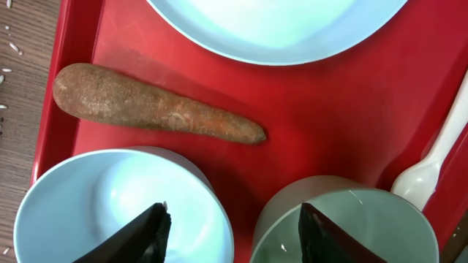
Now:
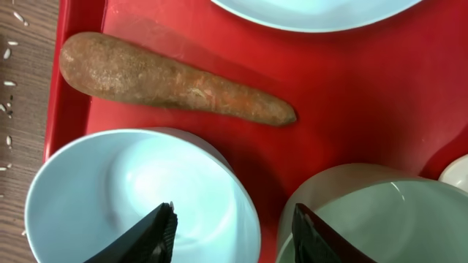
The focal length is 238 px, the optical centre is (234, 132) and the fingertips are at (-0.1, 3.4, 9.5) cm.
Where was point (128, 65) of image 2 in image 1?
[115, 92]
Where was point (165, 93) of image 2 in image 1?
[148, 116]
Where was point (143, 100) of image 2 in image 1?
[129, 122]
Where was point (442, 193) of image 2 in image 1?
[392, 201]
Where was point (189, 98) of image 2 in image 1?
[170, 121]
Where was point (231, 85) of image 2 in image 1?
[207, 109]
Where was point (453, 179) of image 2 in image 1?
[401, 190]
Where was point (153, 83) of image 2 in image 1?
[137, 108]
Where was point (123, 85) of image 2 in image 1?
[111, 110]
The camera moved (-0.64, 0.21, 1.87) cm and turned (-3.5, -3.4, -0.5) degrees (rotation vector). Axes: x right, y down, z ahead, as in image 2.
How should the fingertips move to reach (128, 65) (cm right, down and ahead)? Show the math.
Match in image 1: (115, 92)
Lens distortion: small, but the parallax is too slight for a reliable depth
Depth ~ 11.8 cm
Right of the camera = (x - centre x) * depth / focal length = (128 - 234) * 11.8 / 238 = -5.3 cm
Down from the camera = (y - centre y) * depth / focal length = (65 - 132) * 11.8 / 238 = -3.3 cm
From the fingertips = (right, down, depth) - fingertips = (-5.3, -3.3, 11.8) - (-0.1, 3.4, 9.5) = (-5.2, -6.7, 2.3) cm
Between the fingers? no
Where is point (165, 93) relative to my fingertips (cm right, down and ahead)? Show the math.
Match in image 1: (148, 116)
Lens distortion: small
With the camera's turn undone = (148, 116) rotated by (3.5, 3.4, 0.5) degrees = (163, 101)
Parallax in y = 101 - 93 = 8 px, too small to triangulate
Depth ~ 12.4 cm
Right of the camera = (x - centre x) * depth / focal length = (165 - 234) * 12.4 / 238 = -3.6 cm
Down from the camera = (y - centre y) * depth / focal length = (93 - 132) * 12.4 / 238 = -2.0 cm
From the fingertips = (right, down, depth) - fingertips = (-3.6, -2.0, 12.4) - (-0.1, 3.4, 9.5) = (-3.5, -5.4, 2.9) cm
Between the fingers? no
